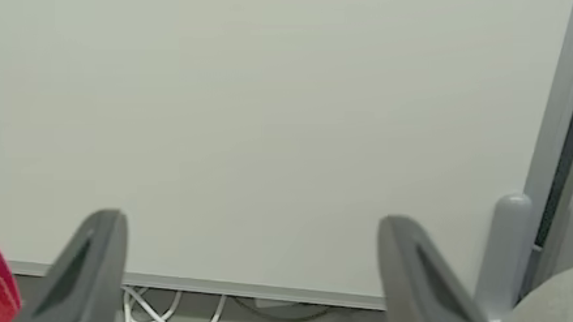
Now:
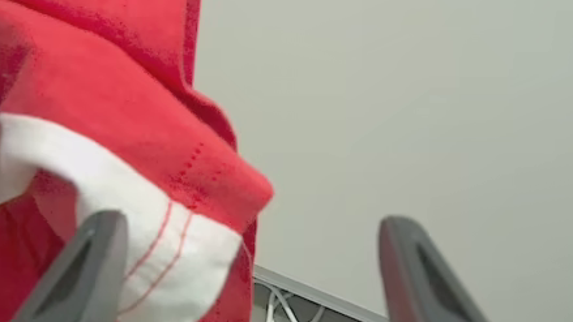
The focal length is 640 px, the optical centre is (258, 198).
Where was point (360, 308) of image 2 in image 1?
[215, 281]
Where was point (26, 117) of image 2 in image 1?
moved
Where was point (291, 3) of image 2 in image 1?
out of view
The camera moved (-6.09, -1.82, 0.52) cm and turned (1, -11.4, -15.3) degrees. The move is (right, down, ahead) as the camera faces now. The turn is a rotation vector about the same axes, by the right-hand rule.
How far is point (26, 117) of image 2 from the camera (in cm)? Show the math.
Match in image 1: it moved, so can't triangulate
Depth by eye: about 11.2 cm
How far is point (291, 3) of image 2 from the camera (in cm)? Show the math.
Match in image 1: out of view, so can't triangulate
Depth by eye: about 69.6 cm
